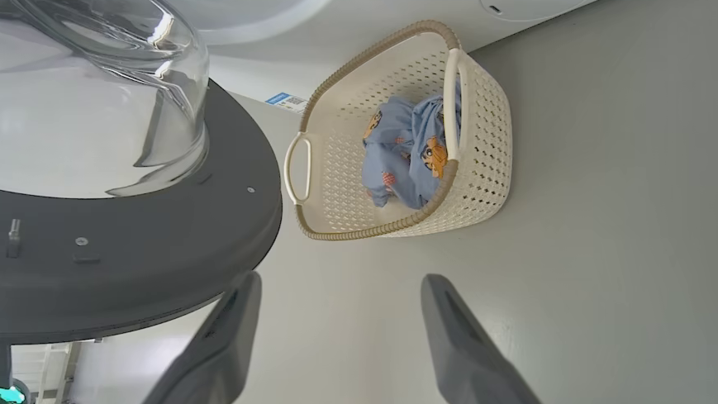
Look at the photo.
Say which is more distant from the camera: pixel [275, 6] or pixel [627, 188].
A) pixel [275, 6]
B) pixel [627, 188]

A)

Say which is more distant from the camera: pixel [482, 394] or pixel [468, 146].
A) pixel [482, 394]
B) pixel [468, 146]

B)

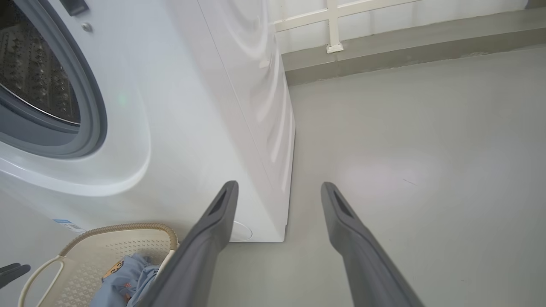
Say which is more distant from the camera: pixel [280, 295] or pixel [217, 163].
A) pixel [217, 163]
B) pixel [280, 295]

B)

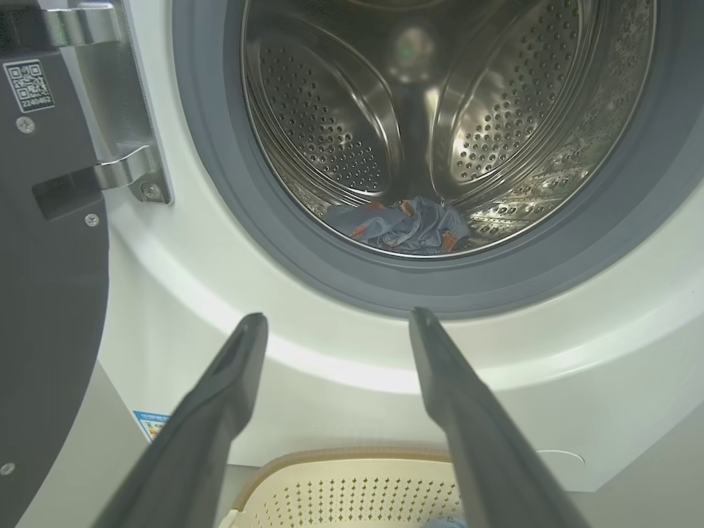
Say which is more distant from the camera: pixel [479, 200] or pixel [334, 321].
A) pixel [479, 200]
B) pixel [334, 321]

A)

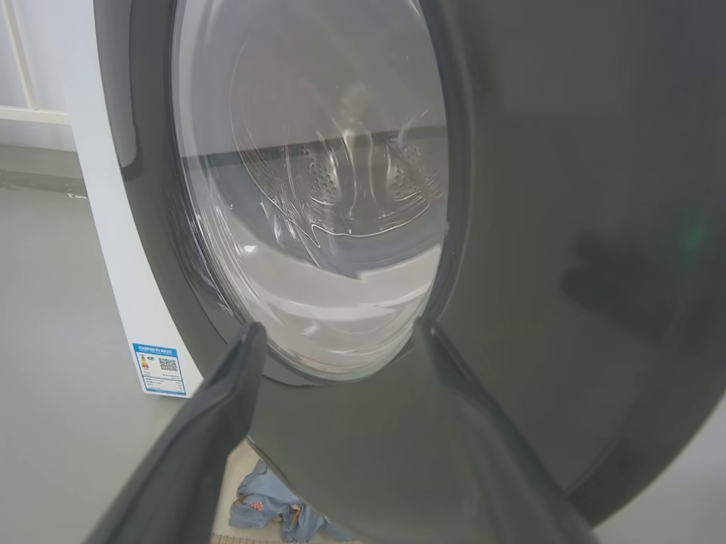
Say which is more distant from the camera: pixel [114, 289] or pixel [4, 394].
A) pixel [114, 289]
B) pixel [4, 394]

B)

